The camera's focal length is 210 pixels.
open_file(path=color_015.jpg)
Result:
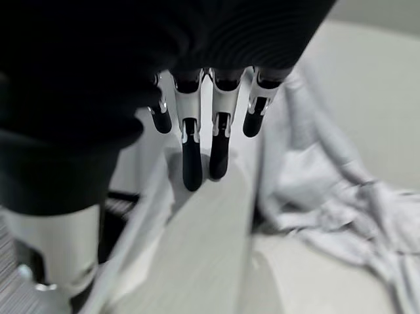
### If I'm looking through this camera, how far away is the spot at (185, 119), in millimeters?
around 157 mm

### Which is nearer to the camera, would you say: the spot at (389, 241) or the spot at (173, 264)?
the spot at (173, 264)

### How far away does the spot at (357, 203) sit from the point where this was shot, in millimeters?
around 317 mm

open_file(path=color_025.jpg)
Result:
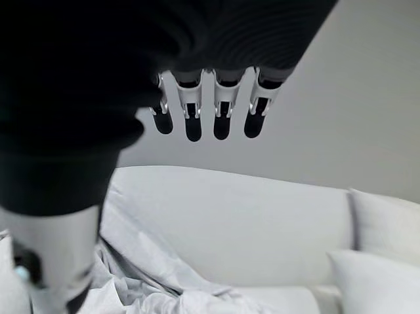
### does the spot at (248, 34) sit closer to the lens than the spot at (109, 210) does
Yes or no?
yes

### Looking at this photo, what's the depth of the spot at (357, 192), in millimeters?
around 705 mm

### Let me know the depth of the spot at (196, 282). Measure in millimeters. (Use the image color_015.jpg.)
around 184 mm

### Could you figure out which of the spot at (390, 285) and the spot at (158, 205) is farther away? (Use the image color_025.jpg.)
the spot at (158, 205)

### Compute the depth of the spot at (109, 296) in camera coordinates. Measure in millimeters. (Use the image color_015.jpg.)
around 174 mm

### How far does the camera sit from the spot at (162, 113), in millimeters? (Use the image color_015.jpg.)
around 153 mm

